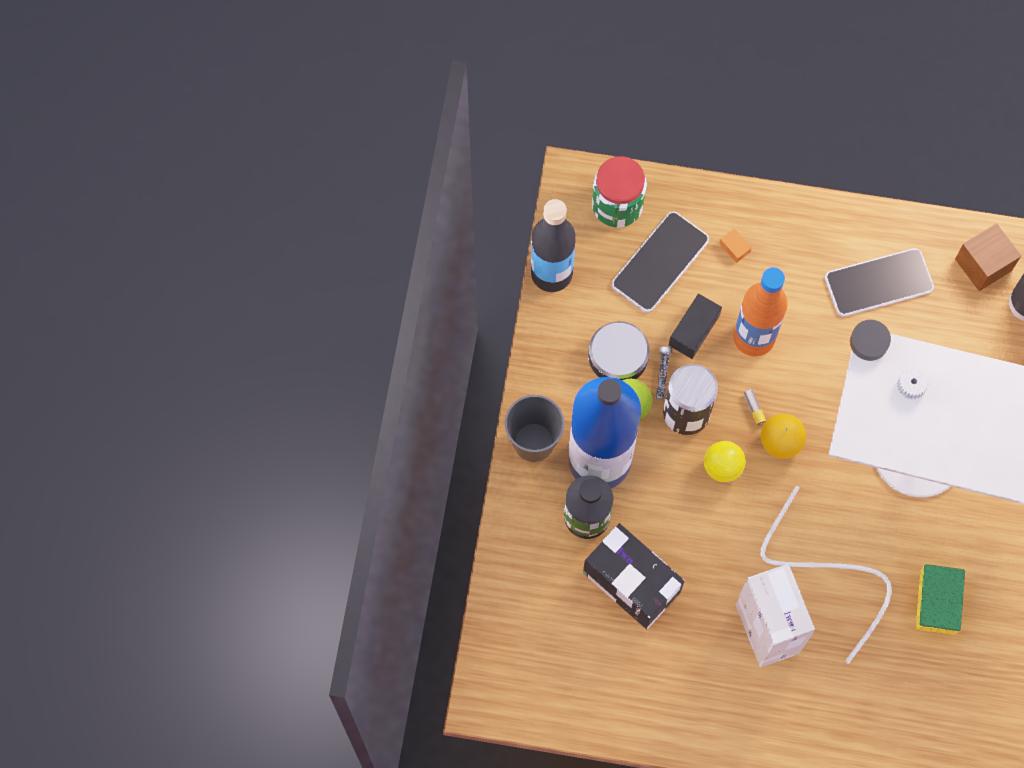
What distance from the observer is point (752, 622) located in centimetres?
283.1

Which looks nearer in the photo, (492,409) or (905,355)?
(905,355)

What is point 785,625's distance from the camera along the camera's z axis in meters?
2.742

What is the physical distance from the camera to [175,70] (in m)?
4.136

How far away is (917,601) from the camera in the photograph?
291.5 centimetres

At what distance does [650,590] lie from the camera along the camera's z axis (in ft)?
9.323

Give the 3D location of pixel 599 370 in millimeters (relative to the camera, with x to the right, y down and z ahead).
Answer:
(122, -19, 2985)

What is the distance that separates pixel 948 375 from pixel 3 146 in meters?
2.043

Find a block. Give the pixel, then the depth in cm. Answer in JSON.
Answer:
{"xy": [735, 245], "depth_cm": 305.8}

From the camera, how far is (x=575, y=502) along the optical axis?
9.329 ft

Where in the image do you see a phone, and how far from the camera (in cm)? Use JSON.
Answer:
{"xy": [660, 262], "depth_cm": 306.1}

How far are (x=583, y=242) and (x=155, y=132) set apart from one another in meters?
1.313

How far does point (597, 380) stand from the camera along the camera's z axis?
2.755m

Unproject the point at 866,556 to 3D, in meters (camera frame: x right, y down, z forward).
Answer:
(0.486, 0.236, 2.934)

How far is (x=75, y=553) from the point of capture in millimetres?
3836

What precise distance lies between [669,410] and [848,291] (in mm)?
333

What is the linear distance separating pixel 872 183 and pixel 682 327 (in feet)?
3.912

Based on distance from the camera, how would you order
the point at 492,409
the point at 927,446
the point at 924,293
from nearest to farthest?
the point at 927,446
the point at 924,293
the point at 492,409

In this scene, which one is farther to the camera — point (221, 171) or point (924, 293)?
point (221, 171)
